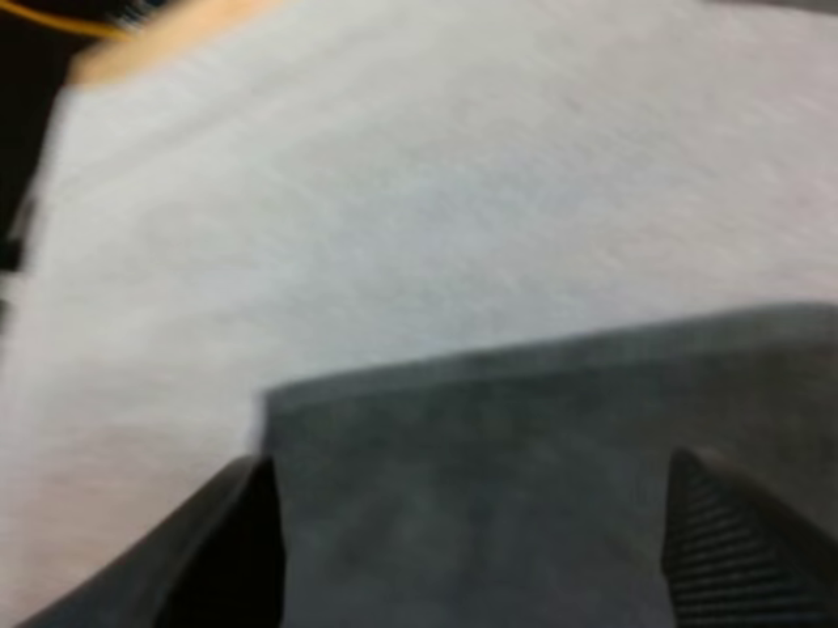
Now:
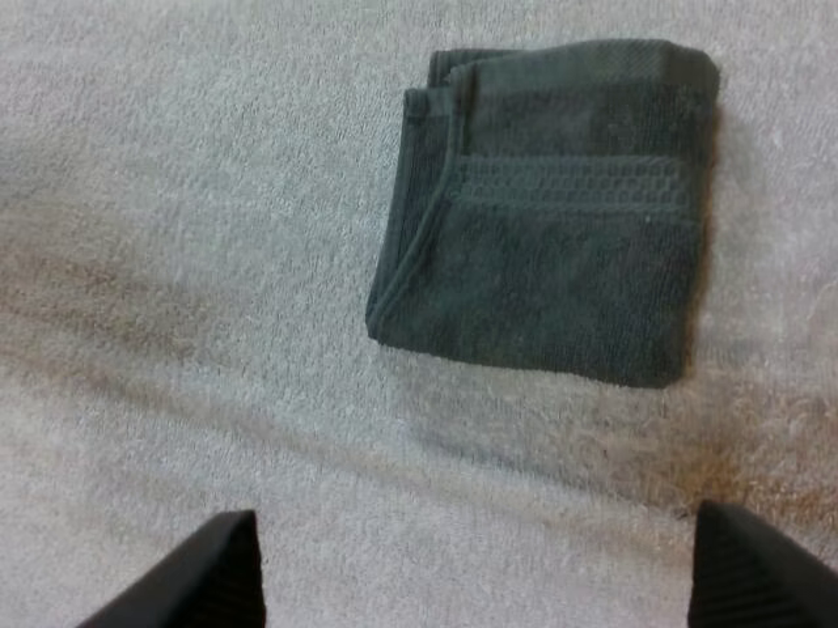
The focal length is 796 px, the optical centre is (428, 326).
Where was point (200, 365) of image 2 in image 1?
out of view
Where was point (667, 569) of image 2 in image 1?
out of view
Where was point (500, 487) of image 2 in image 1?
out of view
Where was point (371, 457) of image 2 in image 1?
out of view
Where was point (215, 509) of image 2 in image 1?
out of view
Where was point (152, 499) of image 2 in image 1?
out of view
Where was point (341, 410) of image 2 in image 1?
out of view
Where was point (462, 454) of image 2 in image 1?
out of view
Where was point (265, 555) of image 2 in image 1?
out of view
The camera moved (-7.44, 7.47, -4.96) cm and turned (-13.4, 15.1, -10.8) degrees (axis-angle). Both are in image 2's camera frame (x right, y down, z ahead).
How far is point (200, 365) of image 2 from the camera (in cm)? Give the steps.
Same point in image 1: out of view, so can't triangulate
Estimated depth ≈ 44.1 cm
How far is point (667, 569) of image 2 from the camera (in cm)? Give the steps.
Same point in image 1: out of view, so can't triangulate
Estimated depth ≈ 34.1 cm
